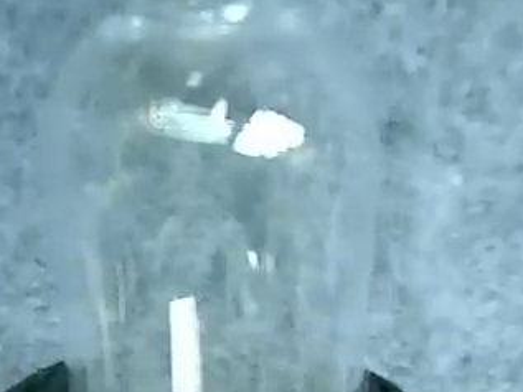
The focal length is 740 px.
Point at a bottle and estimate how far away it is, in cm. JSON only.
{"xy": [208, 129], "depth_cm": 11.1}
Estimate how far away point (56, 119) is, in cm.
11.1
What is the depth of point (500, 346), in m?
0.124
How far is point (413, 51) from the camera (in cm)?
10.6
